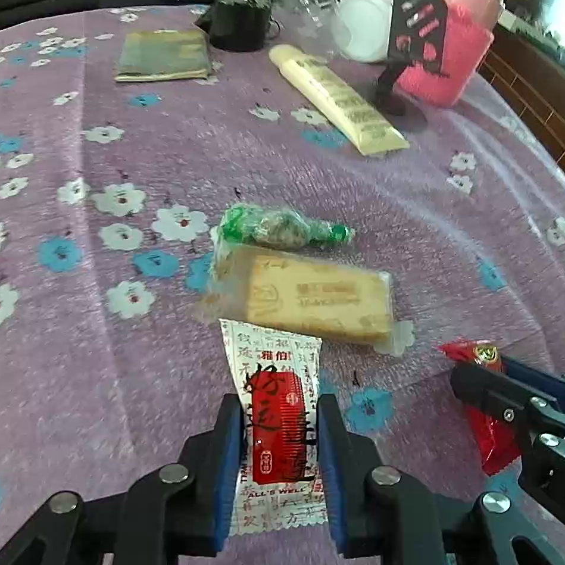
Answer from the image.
- What's the end-to-end length of the green wrapped candy?
- It comes to about 7 cm.
- Which has the larger distance to the camera, the black phone stand or the purple flowered tablecloth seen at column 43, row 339?
- The black phone stand.
- I need the width of the green wrapped candy.
- Probably around 2 cm.
- Which one is more distant from the lens: the tan biscuit pack or the black pot?
- My answer is the black pot.
- Say which is more distant from the camera: the pink knitted sleeve or the white-and-red snack packet.
- The pink knitted sleeve is the farther one.
- Say the depth of the flat booklet.
- Roughly 25 cm.
